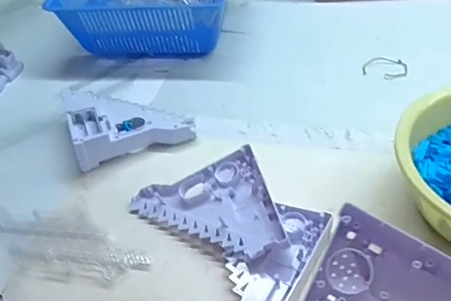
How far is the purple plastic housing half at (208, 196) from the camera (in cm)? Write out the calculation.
Endpoints: (130, 212), (256, 160)
Physical span ≈ 15.0 cm
Apparent span = √((256 − 130)² + (212 − 160)²) = 136 px
Focal length ≈ 450 px
Distance = focal length × physical span ÷ apparent span = 450 × 15.0 ÷ 136 = 49.6 cm
